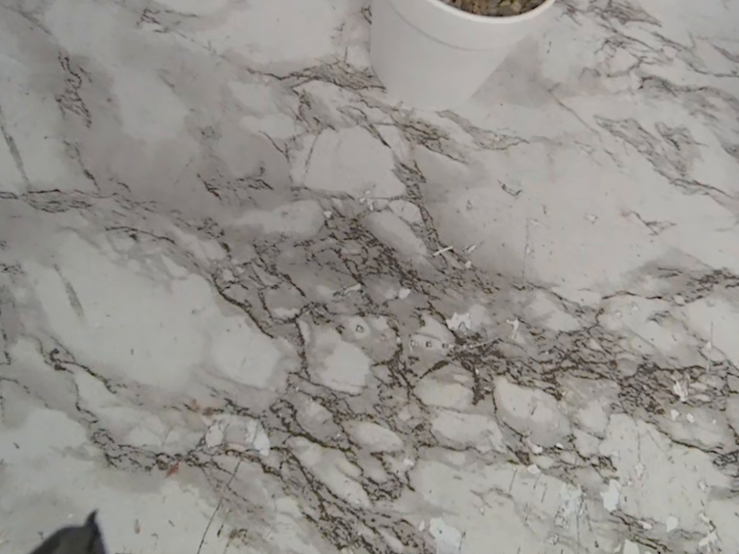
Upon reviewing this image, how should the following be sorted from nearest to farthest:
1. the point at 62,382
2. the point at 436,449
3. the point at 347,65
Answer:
the point at 62,382 → the point at 436,449 → the point at 347,65

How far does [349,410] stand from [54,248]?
14.7 cm

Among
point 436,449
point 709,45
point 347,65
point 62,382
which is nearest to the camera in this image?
point 62,382

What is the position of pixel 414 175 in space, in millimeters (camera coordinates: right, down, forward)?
(25, -51, 341)

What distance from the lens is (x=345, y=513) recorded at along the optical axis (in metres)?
0.286

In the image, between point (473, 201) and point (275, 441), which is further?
point (473, 201)

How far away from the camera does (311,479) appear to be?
0.288 meters

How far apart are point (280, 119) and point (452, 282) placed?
119mm

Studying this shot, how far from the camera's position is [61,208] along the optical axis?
0.988 ft

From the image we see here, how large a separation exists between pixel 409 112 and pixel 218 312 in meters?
0.144

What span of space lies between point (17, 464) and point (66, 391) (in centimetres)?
2.9

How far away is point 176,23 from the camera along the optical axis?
1.122ft

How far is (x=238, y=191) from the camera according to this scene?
32.0 centimetres

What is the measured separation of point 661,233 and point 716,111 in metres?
0.104

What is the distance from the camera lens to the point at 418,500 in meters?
0.293

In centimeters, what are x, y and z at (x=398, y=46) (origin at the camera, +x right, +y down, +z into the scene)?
(1.5, -10.9, 31.4)

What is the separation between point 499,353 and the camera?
1.051 ft

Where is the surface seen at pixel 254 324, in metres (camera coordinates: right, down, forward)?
(-0.051, 0.018, 0.302)

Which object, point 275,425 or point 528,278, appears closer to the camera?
point 275,425

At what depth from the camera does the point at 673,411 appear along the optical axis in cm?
32.9

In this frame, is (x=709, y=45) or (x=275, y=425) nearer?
(x=275, y=425)

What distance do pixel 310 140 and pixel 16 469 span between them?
0.601ft

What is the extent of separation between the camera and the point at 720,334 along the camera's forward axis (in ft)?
1.140
